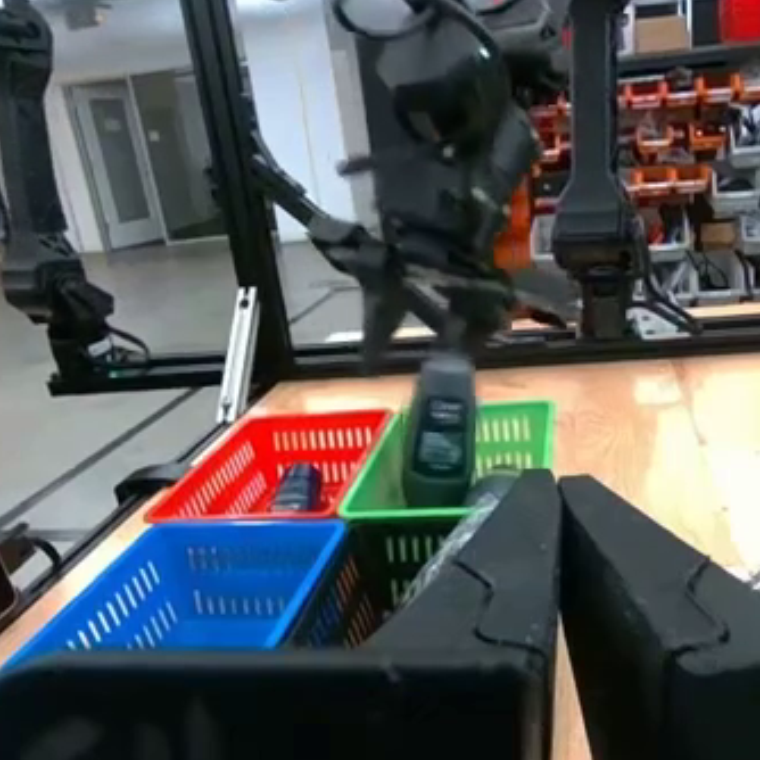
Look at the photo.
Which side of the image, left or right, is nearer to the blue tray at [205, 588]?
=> left
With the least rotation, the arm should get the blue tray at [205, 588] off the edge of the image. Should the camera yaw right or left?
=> right
